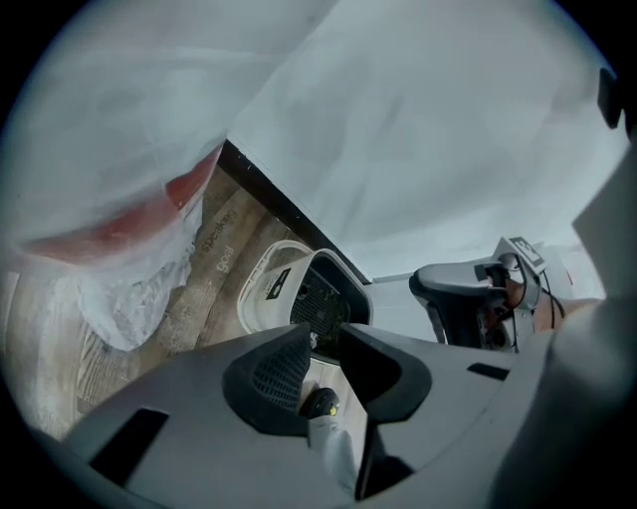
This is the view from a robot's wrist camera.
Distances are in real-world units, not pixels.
A straight line from point <414, 260> to point <187, 276> would be 63.0 cm long.
Between point <384, 191> and point <382, 244>, the distance is 17.9 cm.
Looking at point <442, 143> and point <239, 152>, the one further back is point <239, 152>.
The 3D distance between point <442, 143> and point <239, 152> comes to 40.2 cm.
Of the two, point <364, 335> and point <384, 191>, the farther is point <384, 191>.
Of point <187, 276> and point <414, 260>, the one with the larger depth is point <414, 260>.
The distance between the lens and point <382, 244> is 43.2 cm.
